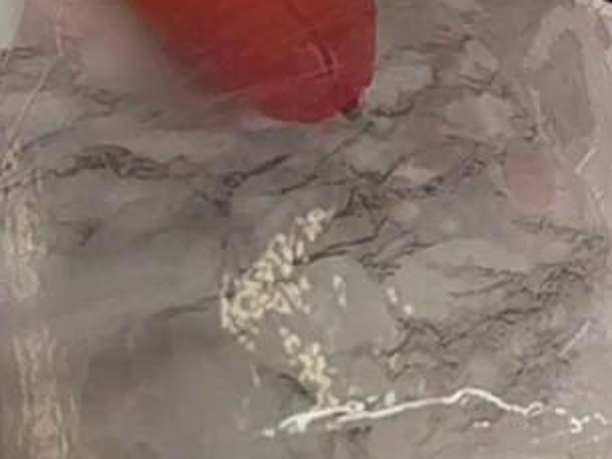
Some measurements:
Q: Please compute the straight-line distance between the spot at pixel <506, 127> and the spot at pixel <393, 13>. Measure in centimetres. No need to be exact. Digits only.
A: 6
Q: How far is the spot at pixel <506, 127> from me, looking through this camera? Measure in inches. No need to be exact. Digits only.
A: 9
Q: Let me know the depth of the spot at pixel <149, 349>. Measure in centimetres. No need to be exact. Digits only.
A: 15
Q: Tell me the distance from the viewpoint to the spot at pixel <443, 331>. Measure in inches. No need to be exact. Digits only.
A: 8
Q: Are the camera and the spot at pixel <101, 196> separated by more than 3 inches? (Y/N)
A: Y.
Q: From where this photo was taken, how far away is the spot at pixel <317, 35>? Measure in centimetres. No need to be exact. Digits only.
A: 15
